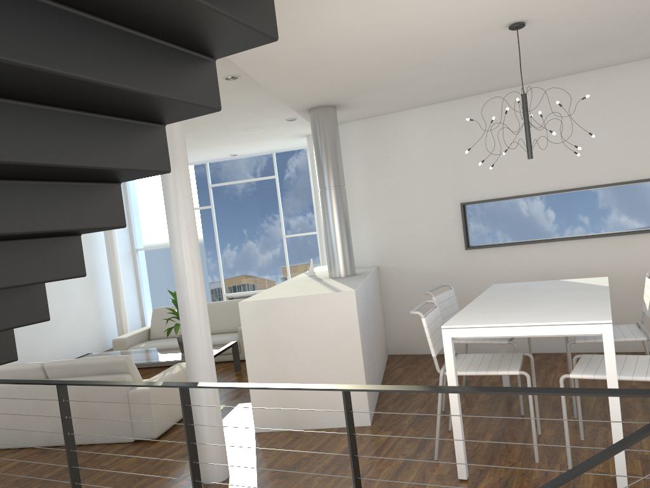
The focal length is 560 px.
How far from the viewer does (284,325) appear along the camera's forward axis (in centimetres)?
352

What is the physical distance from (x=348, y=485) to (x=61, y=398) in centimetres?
137

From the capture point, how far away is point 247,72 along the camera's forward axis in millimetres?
3287

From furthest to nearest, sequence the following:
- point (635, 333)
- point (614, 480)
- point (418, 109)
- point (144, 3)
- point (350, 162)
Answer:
point (350, 162), point (418, 109), point (635, 333), point (614, 480), point (144, 3)

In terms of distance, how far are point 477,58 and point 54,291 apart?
17.6ft

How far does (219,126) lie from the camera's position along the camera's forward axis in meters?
5.73

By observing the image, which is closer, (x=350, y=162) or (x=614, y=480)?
(x=614, y=480)

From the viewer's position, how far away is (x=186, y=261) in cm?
285

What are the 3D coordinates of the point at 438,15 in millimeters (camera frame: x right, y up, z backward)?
(555, 1184, -2743)

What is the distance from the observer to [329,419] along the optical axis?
351 cm

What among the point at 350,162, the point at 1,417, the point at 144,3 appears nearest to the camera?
the point at 144,3

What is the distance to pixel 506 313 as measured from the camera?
8.83 feet

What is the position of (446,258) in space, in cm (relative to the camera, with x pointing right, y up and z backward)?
(107, 0, -496)

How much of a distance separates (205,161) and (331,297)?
16.8 ft

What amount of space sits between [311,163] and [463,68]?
3.25 metres

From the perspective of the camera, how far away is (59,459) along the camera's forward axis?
3.54 metres

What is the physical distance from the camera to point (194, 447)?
2181 millimetres

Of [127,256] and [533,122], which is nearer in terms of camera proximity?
[533,122]

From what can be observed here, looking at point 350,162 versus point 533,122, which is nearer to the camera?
point 533,122

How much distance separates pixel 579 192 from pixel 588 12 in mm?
1859

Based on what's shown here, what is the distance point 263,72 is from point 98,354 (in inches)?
141

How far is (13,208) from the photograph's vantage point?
170 centimetres

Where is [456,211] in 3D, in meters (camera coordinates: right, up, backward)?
(1.14, 0.41, -4.88)
